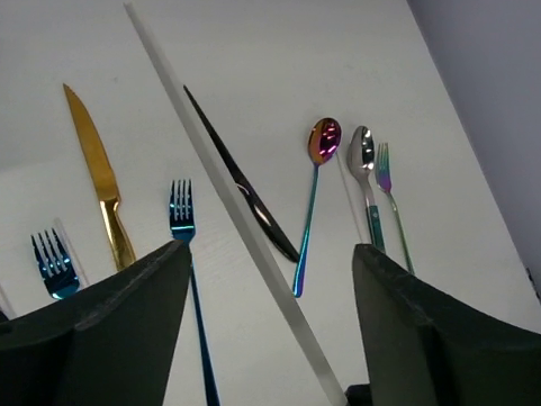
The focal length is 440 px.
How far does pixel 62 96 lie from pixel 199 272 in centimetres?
20.1

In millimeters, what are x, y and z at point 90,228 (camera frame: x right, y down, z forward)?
(-153, 22, 378)

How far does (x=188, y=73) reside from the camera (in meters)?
0.461

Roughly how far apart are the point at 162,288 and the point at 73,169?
11.36 inches

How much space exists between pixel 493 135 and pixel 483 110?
0.042 metres

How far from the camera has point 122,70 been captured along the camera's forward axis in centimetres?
42.8

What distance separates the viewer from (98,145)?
1.304 feet

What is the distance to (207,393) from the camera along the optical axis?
38.8 centimetres

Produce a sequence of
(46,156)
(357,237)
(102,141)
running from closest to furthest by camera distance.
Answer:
(46,156), (102,141), (357,237)

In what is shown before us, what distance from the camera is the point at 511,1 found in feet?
1.975

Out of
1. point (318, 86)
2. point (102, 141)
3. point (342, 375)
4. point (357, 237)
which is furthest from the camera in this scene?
point (318, 86)

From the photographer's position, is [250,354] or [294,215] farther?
[294,215]

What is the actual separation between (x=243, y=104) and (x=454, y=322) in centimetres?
43.0

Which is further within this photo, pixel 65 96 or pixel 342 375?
pixel 342 375

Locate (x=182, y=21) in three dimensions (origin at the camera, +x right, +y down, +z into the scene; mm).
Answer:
(-94, -195, 474)

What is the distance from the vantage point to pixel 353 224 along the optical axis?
51.2cm

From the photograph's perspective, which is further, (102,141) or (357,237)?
(357,237)

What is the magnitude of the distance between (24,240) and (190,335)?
0.158m

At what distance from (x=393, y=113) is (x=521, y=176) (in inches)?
9.55

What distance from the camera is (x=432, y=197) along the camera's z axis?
0.588 meters

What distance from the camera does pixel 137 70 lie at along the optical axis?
43.5cm

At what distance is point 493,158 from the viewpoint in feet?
2.256

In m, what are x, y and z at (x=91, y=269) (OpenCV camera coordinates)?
(-0.149, 0.055, 0.371)
